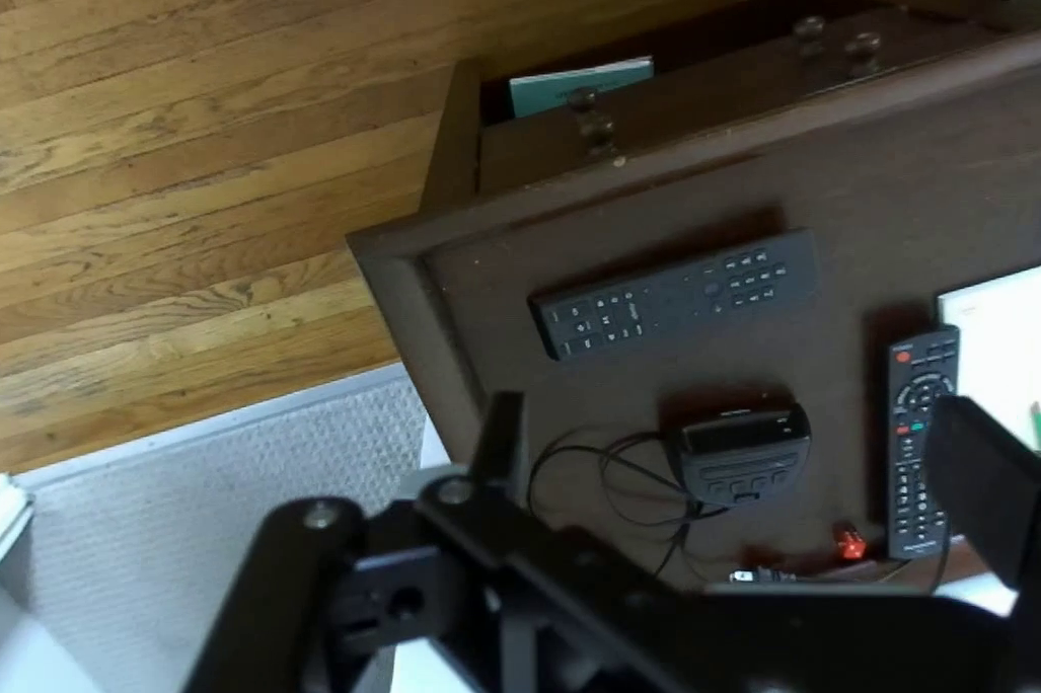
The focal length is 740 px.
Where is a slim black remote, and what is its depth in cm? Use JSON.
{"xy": [680, 295], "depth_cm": 46.3}
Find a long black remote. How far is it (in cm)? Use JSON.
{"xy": [907, 453], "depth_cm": 54.8}
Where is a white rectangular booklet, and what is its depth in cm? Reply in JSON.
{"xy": [1035, 331], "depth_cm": 52.8}
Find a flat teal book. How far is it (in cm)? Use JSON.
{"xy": [550, 88], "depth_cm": 83.4}
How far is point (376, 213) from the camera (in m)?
1.126
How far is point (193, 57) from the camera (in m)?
1.000
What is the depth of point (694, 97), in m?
0.572
